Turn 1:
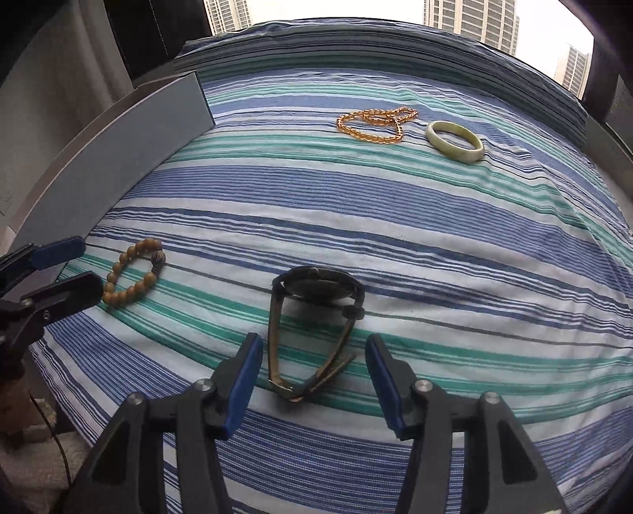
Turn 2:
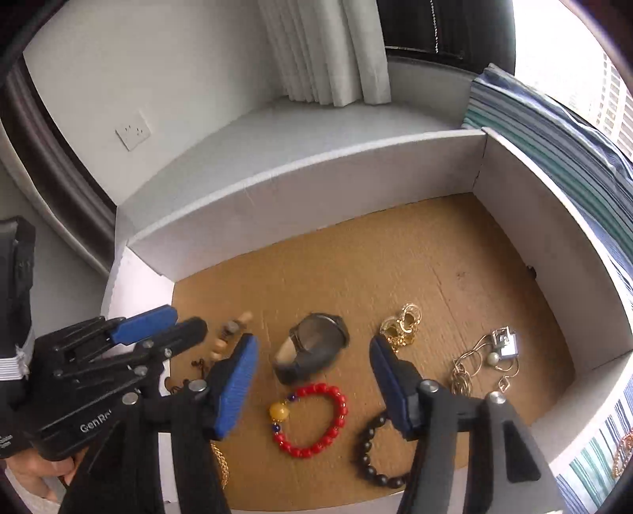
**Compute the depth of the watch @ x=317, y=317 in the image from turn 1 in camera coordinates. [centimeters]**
14.8

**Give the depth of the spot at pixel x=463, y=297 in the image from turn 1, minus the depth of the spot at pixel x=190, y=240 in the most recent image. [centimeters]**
-11.1

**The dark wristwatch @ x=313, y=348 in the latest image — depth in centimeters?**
19.0

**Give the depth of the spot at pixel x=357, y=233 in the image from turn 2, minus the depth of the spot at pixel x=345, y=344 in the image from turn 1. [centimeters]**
15.1

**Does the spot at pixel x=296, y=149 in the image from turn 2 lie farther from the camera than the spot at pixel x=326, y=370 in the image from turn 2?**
yes

